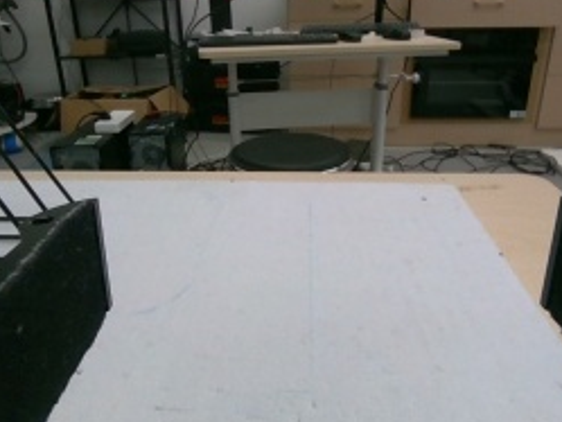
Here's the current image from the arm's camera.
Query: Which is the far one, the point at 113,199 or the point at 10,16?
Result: the point at 10,16
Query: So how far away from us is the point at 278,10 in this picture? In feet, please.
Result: approx. 9.4 ft
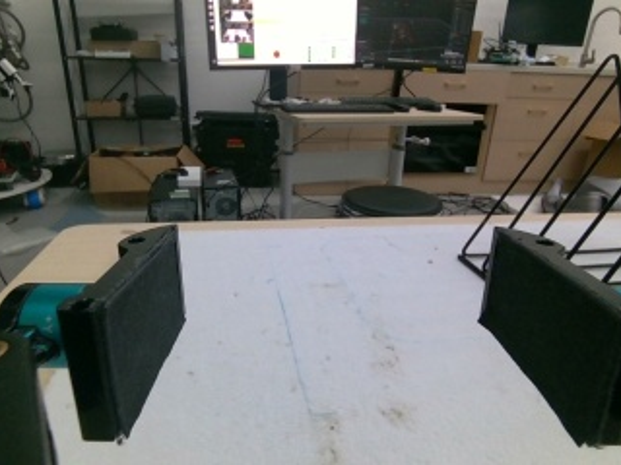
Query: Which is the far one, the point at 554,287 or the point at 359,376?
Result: the point at 359,376
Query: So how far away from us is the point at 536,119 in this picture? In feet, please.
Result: approx. 9.5 ft
